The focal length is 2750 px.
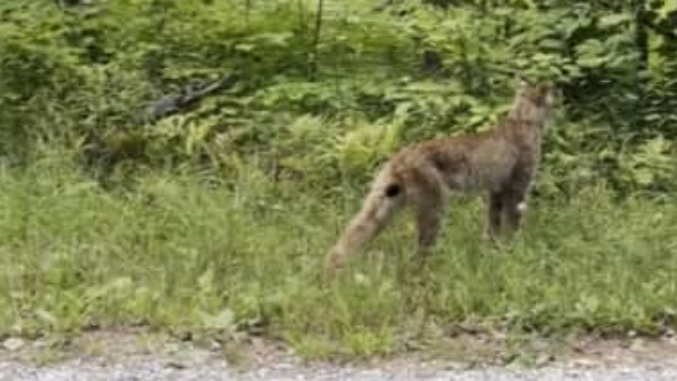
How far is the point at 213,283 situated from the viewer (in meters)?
8.25

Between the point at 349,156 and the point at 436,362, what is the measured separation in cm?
142

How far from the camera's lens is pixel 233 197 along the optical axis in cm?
894

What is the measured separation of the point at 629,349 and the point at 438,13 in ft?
6.76

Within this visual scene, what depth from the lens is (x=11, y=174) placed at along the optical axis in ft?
30.4

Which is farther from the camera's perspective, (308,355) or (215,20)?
(215,20)

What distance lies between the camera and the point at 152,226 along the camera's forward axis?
28.7 feet

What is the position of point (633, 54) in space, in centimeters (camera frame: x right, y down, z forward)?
(102, -47, 945)

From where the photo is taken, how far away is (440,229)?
8386mm

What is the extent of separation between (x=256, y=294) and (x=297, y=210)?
61 centimetres

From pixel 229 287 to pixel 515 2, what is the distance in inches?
74.0

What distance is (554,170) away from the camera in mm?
9001

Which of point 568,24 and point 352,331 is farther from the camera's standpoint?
point 568,24

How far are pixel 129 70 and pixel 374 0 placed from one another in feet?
2.89

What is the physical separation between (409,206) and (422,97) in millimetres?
788

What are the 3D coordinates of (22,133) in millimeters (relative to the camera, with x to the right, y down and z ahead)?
(-1079, -195, 9455)

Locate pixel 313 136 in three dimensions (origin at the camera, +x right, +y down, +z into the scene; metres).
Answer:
(-0.08, -0.18, 9.18)

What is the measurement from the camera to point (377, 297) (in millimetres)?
8028

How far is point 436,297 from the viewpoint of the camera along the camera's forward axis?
810 cm

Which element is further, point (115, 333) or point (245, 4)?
point (245, 4)

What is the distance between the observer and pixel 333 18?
9554 mm
